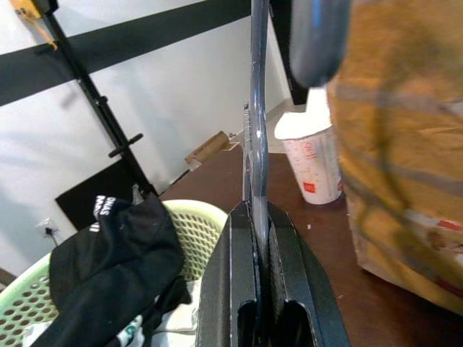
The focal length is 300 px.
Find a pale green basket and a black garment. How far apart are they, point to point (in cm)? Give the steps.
Pale green basket: pixel (26, 305), depth ~ 34.4 cm
Black garment: pixel (110, 272), depth ~ 33.5 cm
Offset across the image ~ 11.1 cm
Depth offset = 34.4 - 33.5 = 0.9 cm
Straight-line distance = sqrt(offset across the image**2 + depth offset**2) = sqrt(11.1**2 + 0.9**2) = 11.1 cm
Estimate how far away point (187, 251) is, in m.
0.396
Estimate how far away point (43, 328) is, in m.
0.322
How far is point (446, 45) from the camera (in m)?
0.117
